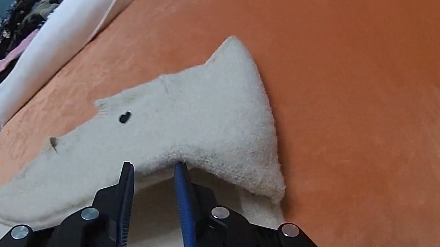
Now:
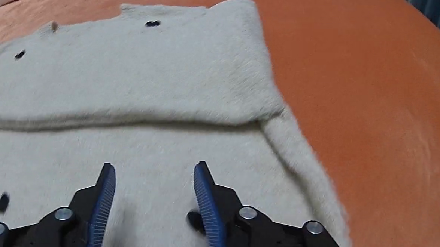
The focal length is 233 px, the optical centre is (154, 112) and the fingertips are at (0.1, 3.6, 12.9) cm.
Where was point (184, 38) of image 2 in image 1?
[153, 125]
